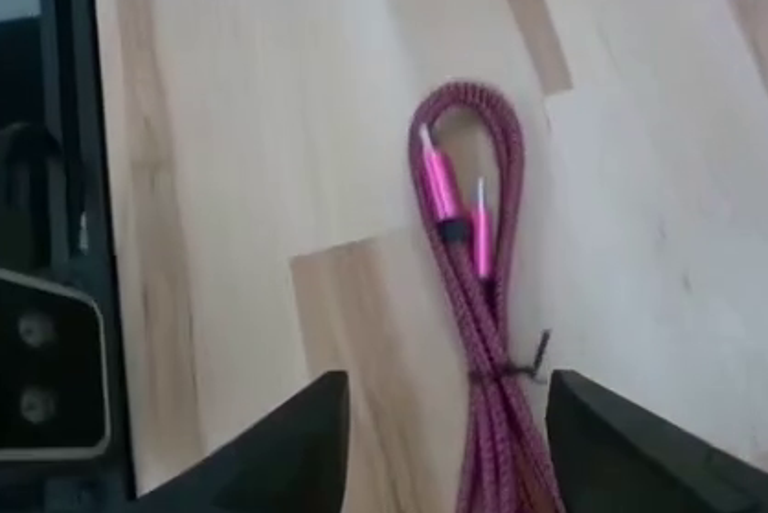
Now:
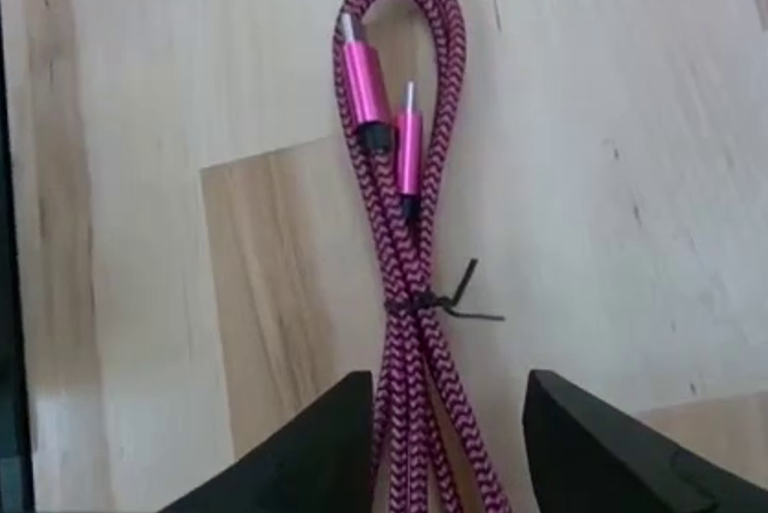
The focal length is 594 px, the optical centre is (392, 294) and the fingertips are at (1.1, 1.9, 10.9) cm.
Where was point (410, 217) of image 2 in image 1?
[487, 295]
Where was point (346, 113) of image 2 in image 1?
[426, 209]
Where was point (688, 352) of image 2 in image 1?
[747, 405]
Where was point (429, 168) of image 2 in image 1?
[499, 249]
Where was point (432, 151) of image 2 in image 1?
[501, 235]
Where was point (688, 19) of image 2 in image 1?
[714, 117]
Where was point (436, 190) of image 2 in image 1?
[507, 268]
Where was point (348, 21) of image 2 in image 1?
[425, 131]
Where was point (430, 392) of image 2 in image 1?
[520, 454]
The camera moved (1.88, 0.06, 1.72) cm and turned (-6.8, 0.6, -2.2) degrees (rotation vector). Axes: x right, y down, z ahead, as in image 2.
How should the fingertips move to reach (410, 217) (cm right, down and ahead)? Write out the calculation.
In image 1: (487, 295)
Lens distortion: small
Corrected for the turn = (487, 295) rotated by (6.8, -0.6, 2.2) degrees = (482, 228)
Shift in x = 482 − 410 = 72 px
Pixels from centre = 482 − 392 = 90 px
Depth = (focal length × move right − pixels from centre × move ahead) ÷ shift = (594 × 1.88 − 90 × 1.72) ÷ 72 = (1116.72 − 154.8) ÷ 72 = 961.92 ÷ 72 = 13.4 cm
Right of the camera = (x − centre x) × depth ÷ focal length = (410 − 392) × 13.4 ÷ 594 = 0.4 cm
Down from the camera = (y − centre y) × depth ÷ focal length = (217 − 294) × 13.4 ÷ 594 = -1.7 cm
Offset = (right, down, depth) − fingertips = (0.4, -1.7, 13.4) − (1.1, 1.9, 10.9) = (-0.7, -3.6, 2.5) cm
Would closing now pinch that exact spot? no
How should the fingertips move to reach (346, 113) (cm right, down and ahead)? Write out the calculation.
In image 1: (426, 209)
Lens distortion: small
Corrected for the turn = (426, 209) rotated by (6.8, -0.6, 2.2) degrees = (425, 137)
Shift in x = 425 − 346 = 79 px
Pixels from centre = 425 − 392 = 33 px
Depth = (focal length × move right − pixels from centre × move ahead) ÷ shift = (594 × 1.88 − 33 × 1.72) ÷ 79 = (1116.72 − 56.76) ÷ 79 = 1059.96 ÷ 79 = 13.4 cm
Right of the camera = (x − centre x) × depth ÷ focal length = (346 − 392) × 13.4 ÷ 594 = -1.0 cm
Down from the camera = (y − centre y) × depth ÷ focal length = (113 − 294) × 13.4 ÷ 594 = -4.1 cm
Offset = (right, down, depth) − fingertips = (-1.0, -4.1, 13.4) − (1.1, 1.9, 10.9) = (-2.1, -6.0, 2.5) cm
Would closing now pinch that exact spot? no
